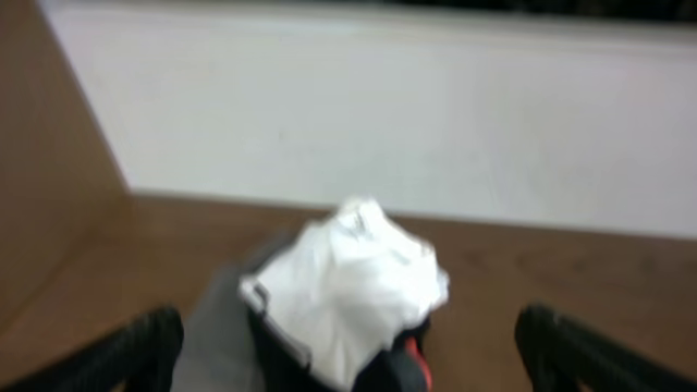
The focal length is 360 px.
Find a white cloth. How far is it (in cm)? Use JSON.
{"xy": [354, 286], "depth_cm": 38.9}
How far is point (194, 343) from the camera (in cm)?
41.2
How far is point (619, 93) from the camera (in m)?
0.553
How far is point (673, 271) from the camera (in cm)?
65.3
